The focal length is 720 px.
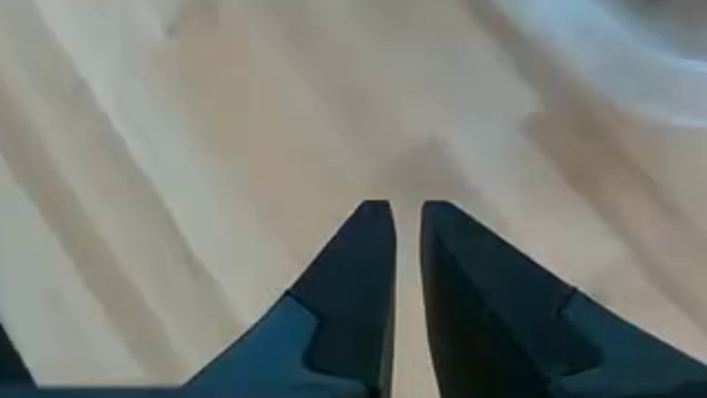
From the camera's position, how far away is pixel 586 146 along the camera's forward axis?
28.1cm

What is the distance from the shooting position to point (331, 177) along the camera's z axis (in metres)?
0.328

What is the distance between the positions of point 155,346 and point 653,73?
274 mm

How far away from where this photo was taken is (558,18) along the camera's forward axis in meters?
0.278

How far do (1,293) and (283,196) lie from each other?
197 millimetres

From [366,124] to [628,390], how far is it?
0.263m

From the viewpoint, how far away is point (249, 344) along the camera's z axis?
65mm

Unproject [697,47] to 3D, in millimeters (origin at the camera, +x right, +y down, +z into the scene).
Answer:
(128, -57, 261)

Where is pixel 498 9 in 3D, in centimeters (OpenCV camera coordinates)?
(5.9, -7.8, 28.6)

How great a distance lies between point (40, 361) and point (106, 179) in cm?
11.8

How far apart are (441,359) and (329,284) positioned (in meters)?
0.027

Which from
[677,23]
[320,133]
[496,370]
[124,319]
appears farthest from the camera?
[124,319]

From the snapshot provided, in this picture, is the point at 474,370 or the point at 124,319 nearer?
the point at 474,370

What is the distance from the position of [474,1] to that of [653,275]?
5.09 inches

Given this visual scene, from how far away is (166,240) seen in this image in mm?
370

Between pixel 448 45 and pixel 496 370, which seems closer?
pixel 496 370

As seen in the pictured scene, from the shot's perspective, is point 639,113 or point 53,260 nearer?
point 639,113

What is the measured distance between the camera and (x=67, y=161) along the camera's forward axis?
389mm

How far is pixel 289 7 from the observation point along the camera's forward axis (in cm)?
32.4

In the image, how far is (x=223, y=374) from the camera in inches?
2.40

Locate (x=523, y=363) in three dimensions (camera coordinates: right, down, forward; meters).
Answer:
(0.015, 0.015, 0.067)

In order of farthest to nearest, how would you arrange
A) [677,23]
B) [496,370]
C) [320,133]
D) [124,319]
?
[124,319]
[320,133]
[677,23]
[496,370]

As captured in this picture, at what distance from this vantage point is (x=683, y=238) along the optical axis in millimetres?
273
